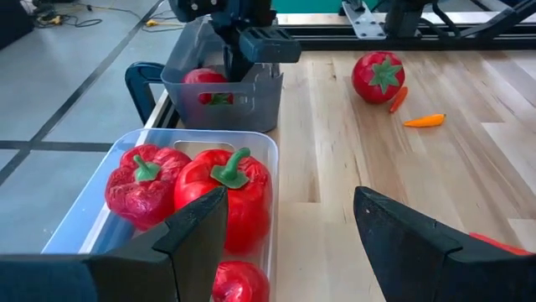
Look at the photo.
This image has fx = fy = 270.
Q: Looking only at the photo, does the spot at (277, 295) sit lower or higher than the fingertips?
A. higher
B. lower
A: B
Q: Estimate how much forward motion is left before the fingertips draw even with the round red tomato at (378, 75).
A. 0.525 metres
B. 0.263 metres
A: B
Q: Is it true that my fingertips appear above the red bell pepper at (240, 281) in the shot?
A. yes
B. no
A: A
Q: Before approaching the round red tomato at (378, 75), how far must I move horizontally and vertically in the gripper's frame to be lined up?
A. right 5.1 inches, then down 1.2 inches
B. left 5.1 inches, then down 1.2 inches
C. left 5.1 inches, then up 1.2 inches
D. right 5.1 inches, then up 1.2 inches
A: D
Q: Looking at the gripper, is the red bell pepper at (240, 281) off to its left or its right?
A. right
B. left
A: B
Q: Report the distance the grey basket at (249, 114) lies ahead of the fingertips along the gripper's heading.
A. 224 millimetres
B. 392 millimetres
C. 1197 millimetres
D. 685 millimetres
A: A
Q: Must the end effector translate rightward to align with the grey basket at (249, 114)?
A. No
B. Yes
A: A
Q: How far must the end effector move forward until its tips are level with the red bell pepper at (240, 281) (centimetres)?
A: 1.7 centimetres
